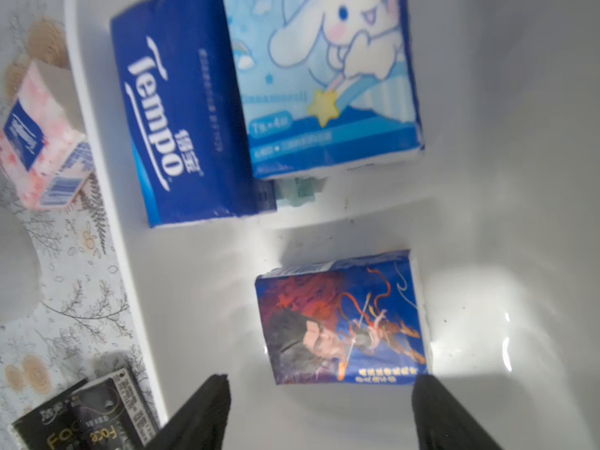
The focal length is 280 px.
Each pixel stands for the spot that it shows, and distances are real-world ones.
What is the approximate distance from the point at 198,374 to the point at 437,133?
15.2 centimetres

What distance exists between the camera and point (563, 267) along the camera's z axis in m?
0.110

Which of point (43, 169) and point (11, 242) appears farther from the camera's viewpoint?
point (11, 242)

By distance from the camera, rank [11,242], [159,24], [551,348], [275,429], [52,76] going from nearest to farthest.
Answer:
[159,24]
[551,348]
[275,429]
[52,76]
[11,242]

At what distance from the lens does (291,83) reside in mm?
80

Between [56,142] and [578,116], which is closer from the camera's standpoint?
[578,116]

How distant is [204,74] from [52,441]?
0.275m

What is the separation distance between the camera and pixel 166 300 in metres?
0.125

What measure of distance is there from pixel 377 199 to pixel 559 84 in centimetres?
8.2

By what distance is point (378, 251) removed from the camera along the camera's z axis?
13.7 centimetres

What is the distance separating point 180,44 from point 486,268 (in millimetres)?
145

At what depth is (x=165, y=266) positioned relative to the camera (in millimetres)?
125

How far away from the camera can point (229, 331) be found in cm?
15.7

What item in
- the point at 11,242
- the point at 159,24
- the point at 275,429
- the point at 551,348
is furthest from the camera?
the point at 11,242

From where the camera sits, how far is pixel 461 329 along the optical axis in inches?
5.00

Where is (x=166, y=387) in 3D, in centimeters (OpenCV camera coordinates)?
(-5.5, 6.4, 12.0)

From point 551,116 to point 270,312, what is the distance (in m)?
0.142

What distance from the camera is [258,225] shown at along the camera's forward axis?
0.160 m

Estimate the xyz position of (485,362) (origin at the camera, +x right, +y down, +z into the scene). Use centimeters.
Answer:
(9.0, 6.2, 12.6)

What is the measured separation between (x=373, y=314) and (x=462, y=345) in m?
0.056

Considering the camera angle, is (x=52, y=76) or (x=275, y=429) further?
(x=52, y=76)

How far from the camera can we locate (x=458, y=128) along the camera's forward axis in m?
0.117

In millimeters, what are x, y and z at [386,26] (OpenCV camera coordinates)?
(23, -48, 71)
